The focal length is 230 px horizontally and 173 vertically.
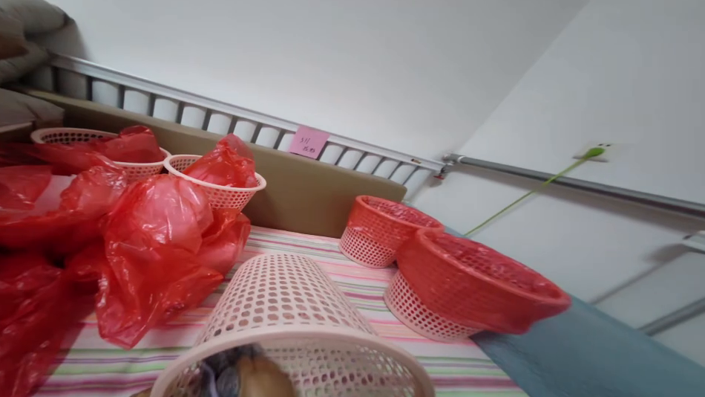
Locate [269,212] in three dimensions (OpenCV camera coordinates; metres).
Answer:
(-0.321, 0.073, 0.874)

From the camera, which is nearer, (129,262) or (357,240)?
(129,262)

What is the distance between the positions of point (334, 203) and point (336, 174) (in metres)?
0.154

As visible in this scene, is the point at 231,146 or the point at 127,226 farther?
the point at 231,146

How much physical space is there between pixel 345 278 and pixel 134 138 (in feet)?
2.606

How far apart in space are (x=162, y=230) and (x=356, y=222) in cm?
61.8

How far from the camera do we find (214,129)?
2.686 feet

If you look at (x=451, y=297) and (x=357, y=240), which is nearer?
(x=451, y=297)

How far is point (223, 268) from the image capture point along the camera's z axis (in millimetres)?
438

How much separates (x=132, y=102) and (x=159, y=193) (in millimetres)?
708

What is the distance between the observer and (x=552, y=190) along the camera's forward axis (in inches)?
45.97

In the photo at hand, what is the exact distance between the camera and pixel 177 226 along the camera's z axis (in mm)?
305

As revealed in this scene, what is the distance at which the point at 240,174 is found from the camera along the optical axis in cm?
52.5

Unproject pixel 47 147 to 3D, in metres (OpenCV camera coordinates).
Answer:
(-0.532, -0.125, 0.267)

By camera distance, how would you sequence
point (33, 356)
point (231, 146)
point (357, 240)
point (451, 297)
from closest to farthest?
point (33, 356) → point (231, 146) → point (451, 297) → point (357, 240)

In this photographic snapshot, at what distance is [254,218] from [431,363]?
0.719 meters

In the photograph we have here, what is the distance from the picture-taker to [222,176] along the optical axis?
21.23 inches

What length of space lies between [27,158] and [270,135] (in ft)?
2.474

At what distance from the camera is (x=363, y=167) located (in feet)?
3.950

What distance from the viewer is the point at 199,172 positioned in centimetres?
51.3

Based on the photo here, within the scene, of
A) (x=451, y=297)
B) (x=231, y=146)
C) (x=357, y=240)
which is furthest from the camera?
(x=357, y=240)

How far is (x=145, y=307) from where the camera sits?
25.7 cm

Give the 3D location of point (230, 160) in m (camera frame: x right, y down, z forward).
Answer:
(-0.277, -0.120, 0.488)
